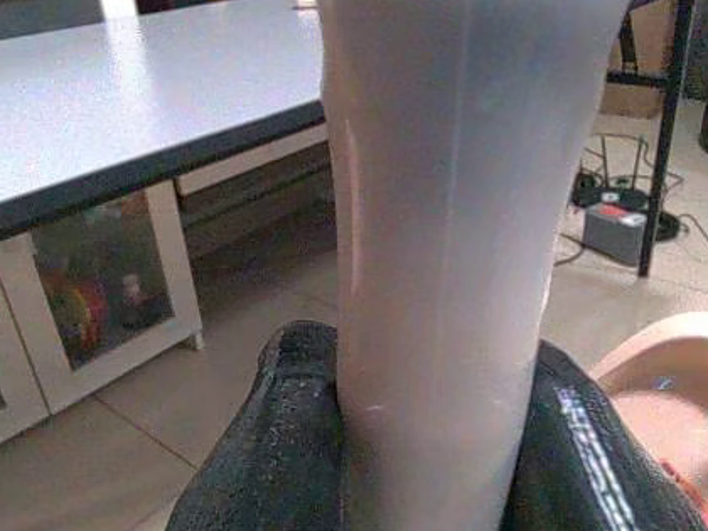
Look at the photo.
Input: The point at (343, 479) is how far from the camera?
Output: roughly 0.068 m
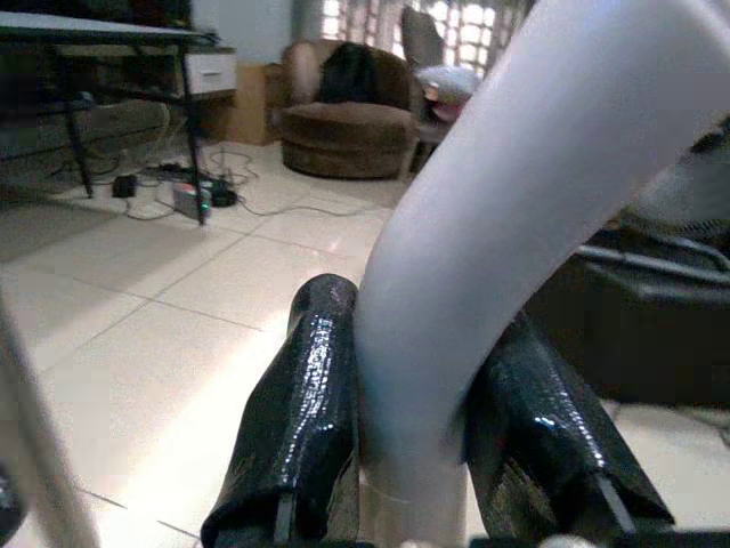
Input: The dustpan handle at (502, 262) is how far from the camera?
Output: roughly 0.060 m
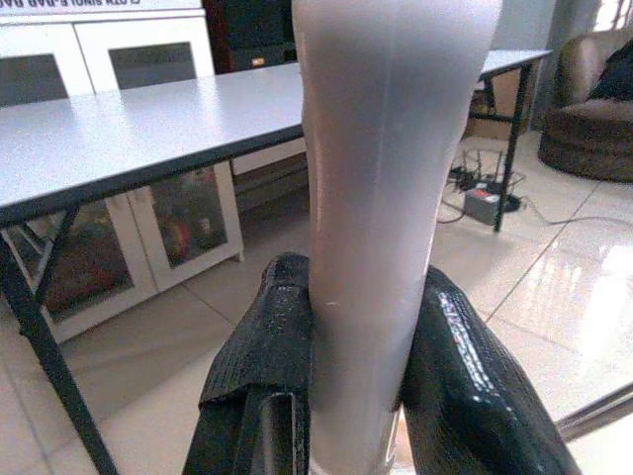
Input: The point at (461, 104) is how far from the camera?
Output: roughly 0.067 m
